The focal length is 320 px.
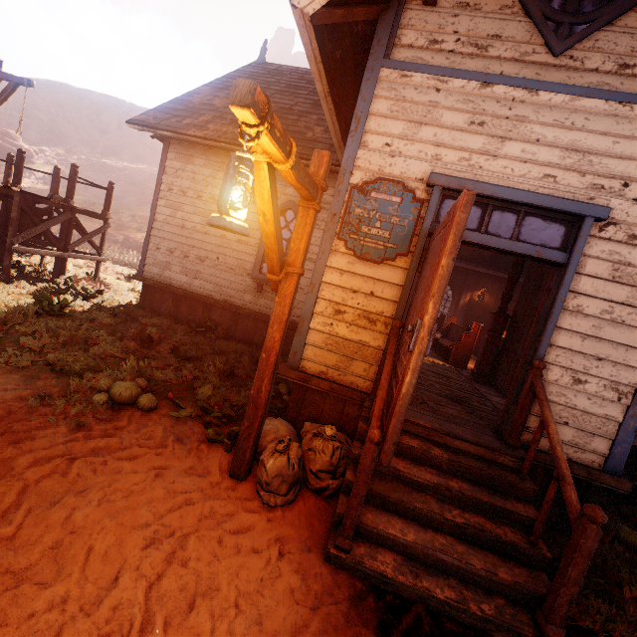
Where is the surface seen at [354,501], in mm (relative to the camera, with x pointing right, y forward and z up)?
(297, 2600, -1491)

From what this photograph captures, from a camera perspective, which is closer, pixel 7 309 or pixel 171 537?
pixel 171 537

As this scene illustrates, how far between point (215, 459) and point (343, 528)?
5.42ft

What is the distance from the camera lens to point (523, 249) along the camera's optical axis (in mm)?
3650

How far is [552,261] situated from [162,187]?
9.38 metres

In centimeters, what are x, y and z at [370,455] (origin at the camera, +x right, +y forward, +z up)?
(42, 255, -110)

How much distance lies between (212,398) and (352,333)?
7.70 ft

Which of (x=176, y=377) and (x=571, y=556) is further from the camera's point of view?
(x=176, y=377)

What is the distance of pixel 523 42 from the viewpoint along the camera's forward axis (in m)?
3.65

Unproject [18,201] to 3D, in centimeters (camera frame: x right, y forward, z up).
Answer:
(-742, 788, 289)

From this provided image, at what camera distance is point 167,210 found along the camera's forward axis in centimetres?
902

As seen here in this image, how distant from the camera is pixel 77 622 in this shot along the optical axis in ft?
5.92

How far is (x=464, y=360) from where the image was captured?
870cm

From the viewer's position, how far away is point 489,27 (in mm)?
3689

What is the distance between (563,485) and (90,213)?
12.9 metres

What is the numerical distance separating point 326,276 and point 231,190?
102 inches

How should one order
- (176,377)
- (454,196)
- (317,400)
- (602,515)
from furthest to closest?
(176,377), (317,400), (454,196), (602,515)

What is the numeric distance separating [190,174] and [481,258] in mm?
14131

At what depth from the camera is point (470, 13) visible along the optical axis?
3.72 meters

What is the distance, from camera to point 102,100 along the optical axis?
2406 inches

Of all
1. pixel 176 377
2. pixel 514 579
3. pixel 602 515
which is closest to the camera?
pixel 602 515

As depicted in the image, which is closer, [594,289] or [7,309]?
[594,289]

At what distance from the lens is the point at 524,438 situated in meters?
3.83
